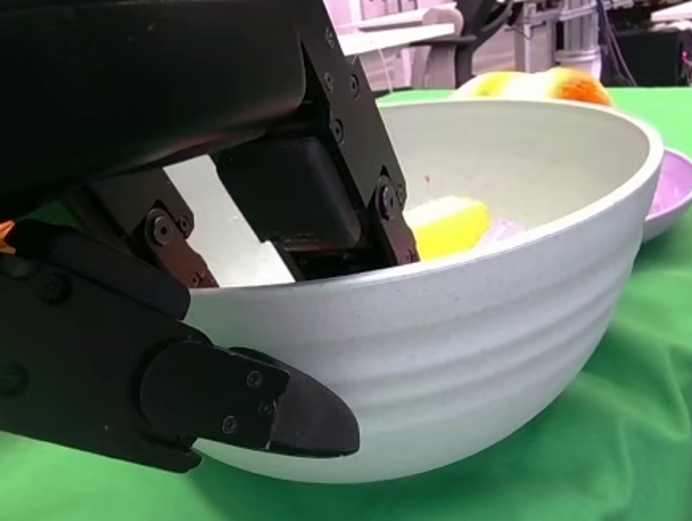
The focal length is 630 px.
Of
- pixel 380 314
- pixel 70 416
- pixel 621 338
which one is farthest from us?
pixel 621 338

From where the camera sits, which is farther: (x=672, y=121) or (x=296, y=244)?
(x=672, y=121)

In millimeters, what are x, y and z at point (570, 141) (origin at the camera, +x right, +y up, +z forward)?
(81, 43, 229)

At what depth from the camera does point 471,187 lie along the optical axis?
0.26m

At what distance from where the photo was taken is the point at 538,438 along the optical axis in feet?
0.68

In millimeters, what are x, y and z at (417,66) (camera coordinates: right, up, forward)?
(217, 592, 1923)

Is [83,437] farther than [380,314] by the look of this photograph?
No

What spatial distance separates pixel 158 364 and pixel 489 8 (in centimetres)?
202.1

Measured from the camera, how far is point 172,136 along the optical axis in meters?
0.07

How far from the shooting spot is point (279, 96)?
0.09m

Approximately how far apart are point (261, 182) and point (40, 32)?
0.07m

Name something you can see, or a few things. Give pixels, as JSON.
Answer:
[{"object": "plate", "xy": [673, 187]}]

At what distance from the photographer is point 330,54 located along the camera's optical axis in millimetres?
117

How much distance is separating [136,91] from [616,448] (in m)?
0.19

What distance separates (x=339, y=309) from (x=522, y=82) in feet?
0.80

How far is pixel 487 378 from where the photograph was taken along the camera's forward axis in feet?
0.45

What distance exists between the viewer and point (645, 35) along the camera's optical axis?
2.76 m

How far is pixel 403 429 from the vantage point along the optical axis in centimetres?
14.0
